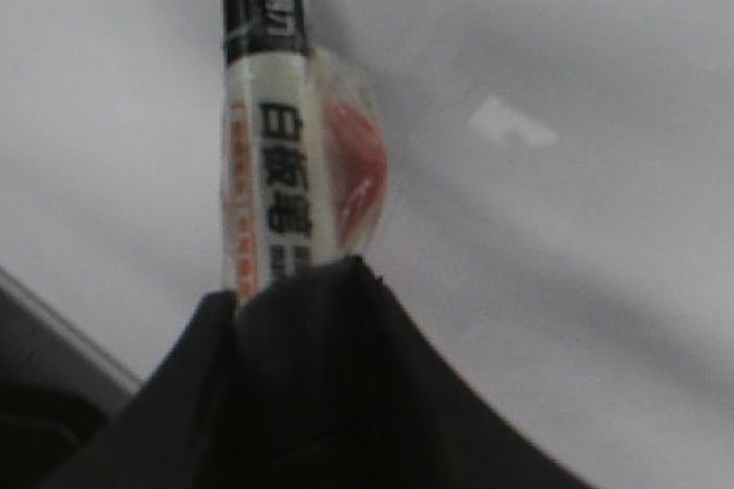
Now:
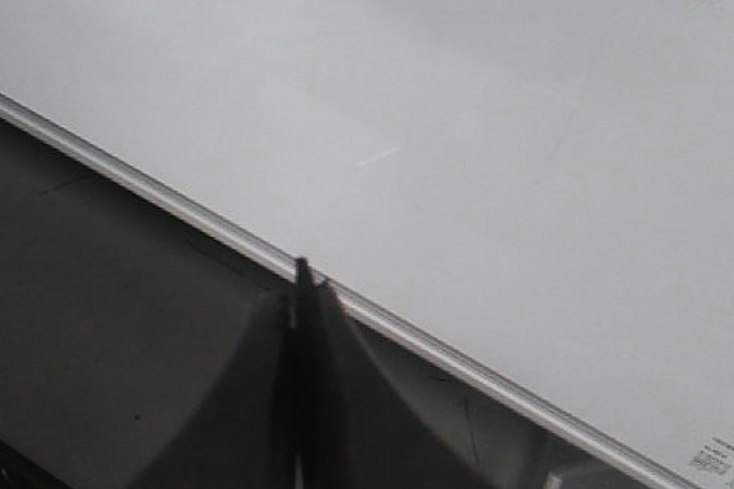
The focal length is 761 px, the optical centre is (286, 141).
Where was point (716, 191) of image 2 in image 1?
out of view
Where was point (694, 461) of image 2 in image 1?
out of view
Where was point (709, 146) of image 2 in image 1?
out of view
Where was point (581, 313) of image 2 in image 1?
out of view
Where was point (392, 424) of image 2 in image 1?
on the gripper
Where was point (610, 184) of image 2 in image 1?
out of view
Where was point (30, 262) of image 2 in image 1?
hidden
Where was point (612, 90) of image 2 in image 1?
out of view
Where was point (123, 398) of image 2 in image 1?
hidden
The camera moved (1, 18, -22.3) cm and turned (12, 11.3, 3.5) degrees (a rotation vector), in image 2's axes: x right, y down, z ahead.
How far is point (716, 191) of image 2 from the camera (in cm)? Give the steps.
Same point in image 1: out of view, so can't triangulate
Depth: about 36.9 cm
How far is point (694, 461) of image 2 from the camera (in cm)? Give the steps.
Same point in image 1: out of view, so can't triangulate
Depth: about 43.5 cm
